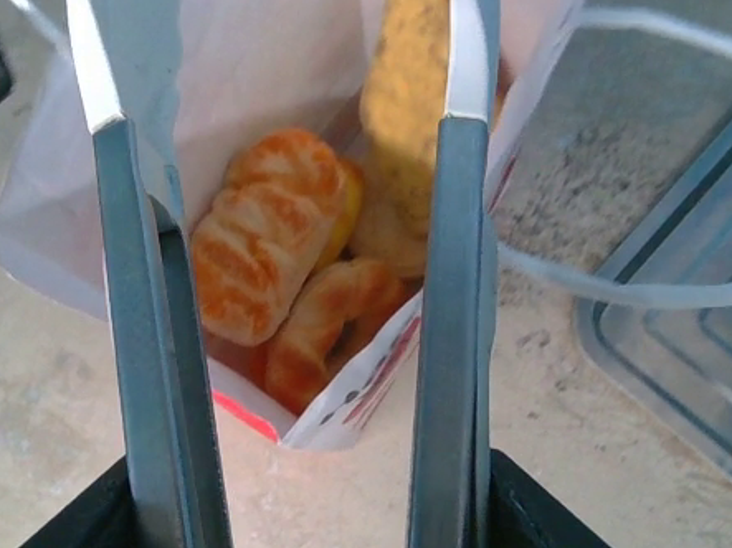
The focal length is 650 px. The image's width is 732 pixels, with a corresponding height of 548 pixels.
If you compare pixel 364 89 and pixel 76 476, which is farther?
pixel 76 476

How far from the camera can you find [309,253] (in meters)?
0.332

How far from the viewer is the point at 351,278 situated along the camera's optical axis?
0.361 meters

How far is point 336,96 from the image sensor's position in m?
0.394

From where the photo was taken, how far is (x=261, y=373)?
355 mm

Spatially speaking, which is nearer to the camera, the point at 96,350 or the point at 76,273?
the point at 76,273

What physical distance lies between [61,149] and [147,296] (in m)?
0.142

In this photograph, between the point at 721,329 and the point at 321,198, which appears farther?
the point at 721,329

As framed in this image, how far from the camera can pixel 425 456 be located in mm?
82

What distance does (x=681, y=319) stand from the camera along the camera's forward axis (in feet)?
1.407

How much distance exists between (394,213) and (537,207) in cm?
11.7

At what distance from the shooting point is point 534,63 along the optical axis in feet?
0.618

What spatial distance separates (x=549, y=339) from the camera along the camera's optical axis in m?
0.428

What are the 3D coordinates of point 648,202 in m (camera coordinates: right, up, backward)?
(0.187, 0.048, -0.449)

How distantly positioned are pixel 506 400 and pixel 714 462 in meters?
0.124

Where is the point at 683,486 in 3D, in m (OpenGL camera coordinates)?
(0.188, -0.127, -0.406)

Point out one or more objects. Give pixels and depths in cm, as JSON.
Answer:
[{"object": "loop handles", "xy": [699, 284], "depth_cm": 43.4}]

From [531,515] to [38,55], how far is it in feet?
1.760
